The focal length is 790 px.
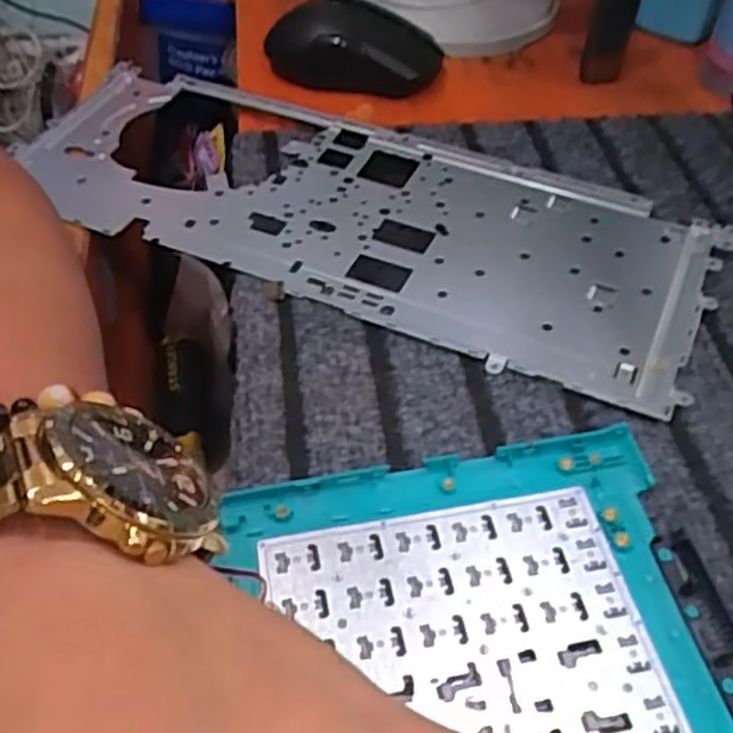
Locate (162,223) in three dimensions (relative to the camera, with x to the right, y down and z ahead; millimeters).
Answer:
(-97, -68, 378)

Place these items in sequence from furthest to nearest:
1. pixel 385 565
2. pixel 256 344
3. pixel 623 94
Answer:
1. pixel 623 94
2. pixel 256 344
3. pixel 385 565

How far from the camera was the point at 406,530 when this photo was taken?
25.2 centimetres

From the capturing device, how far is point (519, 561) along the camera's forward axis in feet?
0.81

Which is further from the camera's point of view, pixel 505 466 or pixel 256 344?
pixel 256 344

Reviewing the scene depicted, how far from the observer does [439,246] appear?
1.178 ft

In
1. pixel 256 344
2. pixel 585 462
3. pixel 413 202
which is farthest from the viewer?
pixel 413 202

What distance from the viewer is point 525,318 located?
326mm

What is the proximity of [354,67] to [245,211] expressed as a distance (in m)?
0.15

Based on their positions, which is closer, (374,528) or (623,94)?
(374,528)

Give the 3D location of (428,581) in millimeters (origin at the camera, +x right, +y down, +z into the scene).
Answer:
(19, 66, 241)

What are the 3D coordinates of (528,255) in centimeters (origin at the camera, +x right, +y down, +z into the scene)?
(7.2, -5.0, 35.3)

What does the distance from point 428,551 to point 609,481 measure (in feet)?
0.23

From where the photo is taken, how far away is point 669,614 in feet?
0.77

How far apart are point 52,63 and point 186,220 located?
117.2 centimetres

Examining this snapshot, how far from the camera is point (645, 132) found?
444 mm

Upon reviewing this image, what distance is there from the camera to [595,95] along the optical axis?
1.551 feet

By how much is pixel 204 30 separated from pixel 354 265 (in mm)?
417

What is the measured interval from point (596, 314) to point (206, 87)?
0.27 m

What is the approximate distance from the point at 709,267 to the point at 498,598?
195 mm

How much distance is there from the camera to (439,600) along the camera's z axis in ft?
0.78

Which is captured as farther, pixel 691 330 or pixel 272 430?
pixel 691 330

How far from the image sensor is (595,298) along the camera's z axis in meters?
0.33
